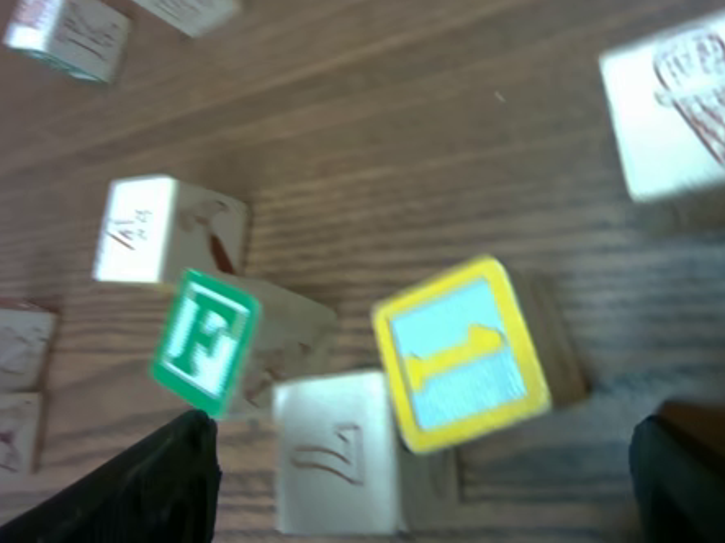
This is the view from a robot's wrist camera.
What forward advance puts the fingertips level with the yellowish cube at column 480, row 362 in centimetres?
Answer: 0.7 centimeters
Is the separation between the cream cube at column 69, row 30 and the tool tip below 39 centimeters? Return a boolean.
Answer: true
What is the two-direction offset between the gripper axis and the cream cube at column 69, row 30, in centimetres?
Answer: left by 15.3 centimeters, up by 6.2 centimeters
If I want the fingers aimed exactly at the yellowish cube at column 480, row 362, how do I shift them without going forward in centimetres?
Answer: right by 0.8 centimeters, up by 1.2 centimeters
